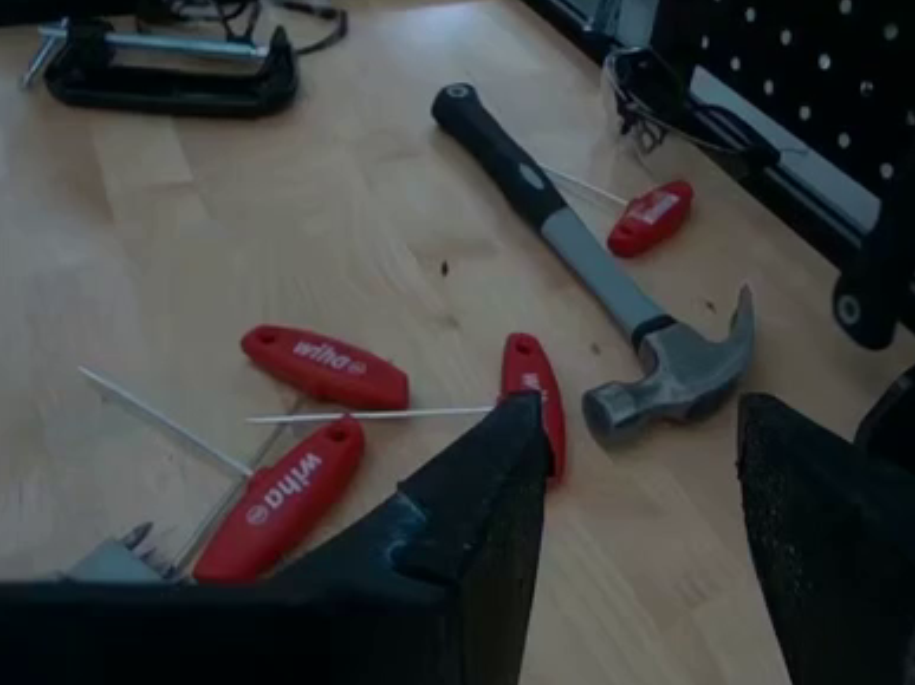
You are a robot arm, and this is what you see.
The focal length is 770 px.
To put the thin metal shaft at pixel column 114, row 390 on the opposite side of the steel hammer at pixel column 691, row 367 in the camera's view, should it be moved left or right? right
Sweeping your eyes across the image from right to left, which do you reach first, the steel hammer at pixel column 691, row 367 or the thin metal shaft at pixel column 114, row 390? the steel hammer
